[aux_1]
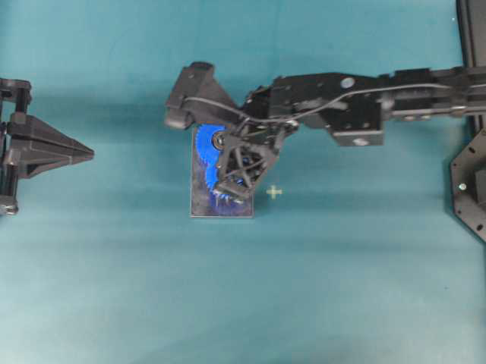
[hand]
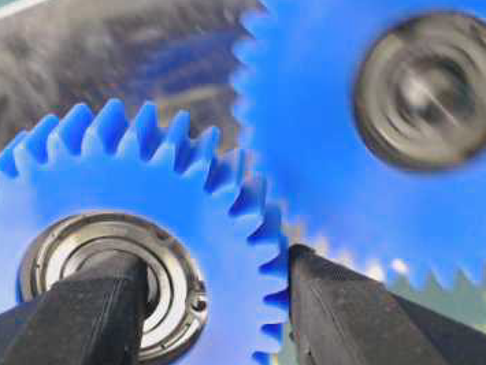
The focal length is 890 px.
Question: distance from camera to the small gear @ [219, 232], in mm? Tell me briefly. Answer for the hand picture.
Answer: The depth is 167 mm.

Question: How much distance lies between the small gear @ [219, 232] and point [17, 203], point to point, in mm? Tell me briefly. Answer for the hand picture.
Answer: 39 mm or so.

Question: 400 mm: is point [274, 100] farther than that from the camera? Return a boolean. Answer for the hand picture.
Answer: false

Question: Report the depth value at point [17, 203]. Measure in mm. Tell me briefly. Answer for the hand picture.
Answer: That's 167 mm.

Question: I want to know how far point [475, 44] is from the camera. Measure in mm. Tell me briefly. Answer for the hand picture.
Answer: Looks like 184 mm.

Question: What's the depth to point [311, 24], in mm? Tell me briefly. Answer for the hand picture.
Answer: It's roughly 185 mm from the lens.

